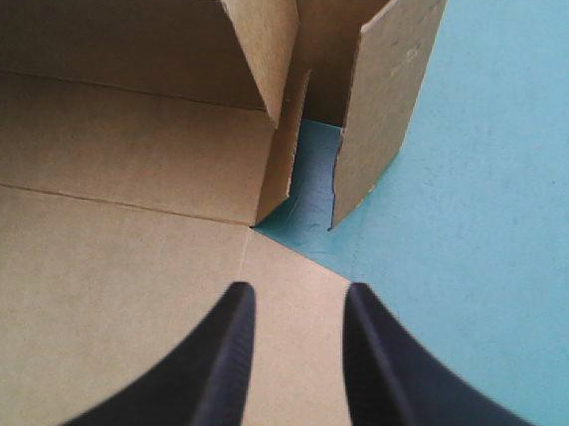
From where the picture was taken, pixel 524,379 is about 33.6 cm away.
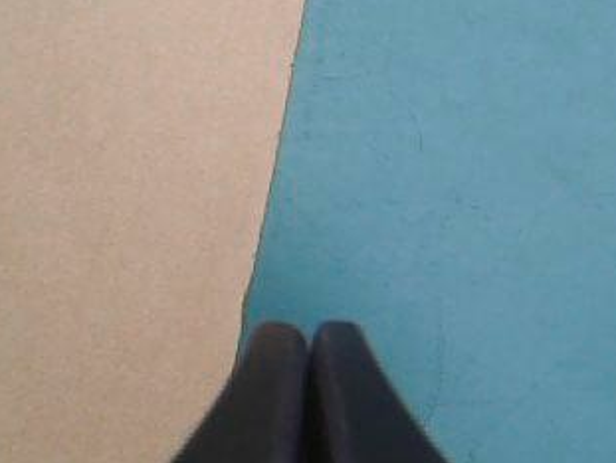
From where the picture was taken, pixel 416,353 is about 30.0 cm away.
